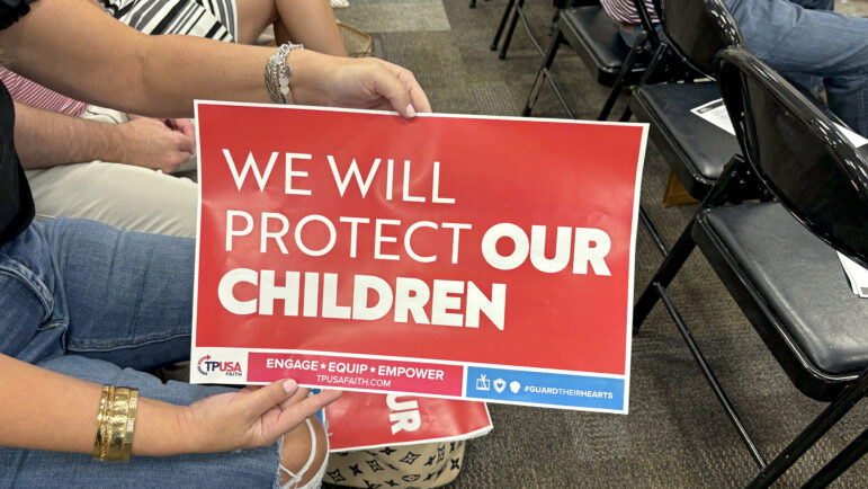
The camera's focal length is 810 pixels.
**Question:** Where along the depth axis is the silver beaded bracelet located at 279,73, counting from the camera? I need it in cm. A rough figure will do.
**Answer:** 80

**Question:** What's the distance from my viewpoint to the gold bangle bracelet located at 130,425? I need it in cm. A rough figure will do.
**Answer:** 72

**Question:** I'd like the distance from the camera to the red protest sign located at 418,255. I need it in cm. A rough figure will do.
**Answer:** 74

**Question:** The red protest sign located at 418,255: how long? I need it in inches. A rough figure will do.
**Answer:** 16

